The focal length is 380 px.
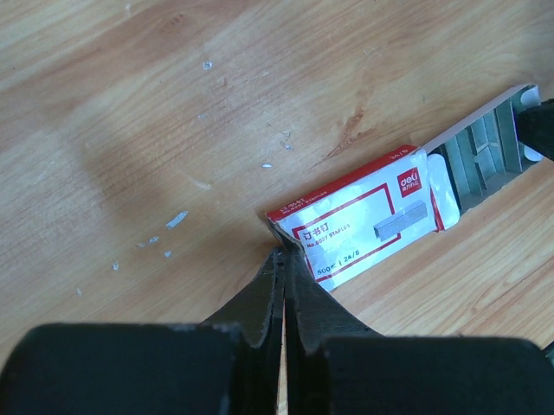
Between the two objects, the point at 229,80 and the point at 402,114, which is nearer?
the point at 229,80

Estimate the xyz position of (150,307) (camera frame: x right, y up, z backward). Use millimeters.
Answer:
(-47, -37, -141)

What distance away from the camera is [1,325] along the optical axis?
125 mm

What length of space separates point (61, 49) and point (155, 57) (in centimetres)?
2.6

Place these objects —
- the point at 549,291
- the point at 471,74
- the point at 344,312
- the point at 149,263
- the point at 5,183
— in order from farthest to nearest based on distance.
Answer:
the point at 549,291 → the point at 471,74 → the point at 149,263 → the point at 5,183 → the point at 344,312

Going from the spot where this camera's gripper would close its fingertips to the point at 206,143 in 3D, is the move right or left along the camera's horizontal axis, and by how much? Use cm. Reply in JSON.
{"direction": "left", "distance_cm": 2.7}

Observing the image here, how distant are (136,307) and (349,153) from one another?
10.1 centimetres

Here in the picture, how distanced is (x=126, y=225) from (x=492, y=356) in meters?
0.121

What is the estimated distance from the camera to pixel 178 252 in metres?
0.139

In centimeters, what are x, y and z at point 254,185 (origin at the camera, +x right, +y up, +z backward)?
(-0.8, 0.8, -14.1)

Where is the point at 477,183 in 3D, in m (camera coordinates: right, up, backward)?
(0.093, 0.011, -0.170)

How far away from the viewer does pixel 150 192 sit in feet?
0.424

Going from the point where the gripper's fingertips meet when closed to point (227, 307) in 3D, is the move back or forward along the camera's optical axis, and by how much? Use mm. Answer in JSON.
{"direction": "back", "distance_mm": 61}

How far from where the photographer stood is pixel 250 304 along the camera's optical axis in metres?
0.089

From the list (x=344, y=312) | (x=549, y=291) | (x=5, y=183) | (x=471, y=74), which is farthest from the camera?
(x=549, y=291)

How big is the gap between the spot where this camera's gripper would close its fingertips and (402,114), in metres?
0.076

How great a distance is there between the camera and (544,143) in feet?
0.528

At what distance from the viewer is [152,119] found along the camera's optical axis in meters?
0.123

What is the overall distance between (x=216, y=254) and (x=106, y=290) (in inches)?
1.60

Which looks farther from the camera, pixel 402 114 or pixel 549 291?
pixel 549 291

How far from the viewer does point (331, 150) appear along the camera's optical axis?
0.148 meters

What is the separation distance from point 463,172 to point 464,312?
0.085 m

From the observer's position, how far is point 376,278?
17.4cm

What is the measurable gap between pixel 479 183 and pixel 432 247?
0.037 meters

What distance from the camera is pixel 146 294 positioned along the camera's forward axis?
0.139m

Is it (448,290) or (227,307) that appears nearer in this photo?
(227,307)

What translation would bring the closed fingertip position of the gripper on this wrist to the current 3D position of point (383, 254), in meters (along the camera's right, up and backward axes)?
(0.042, -0.001, -0.007)
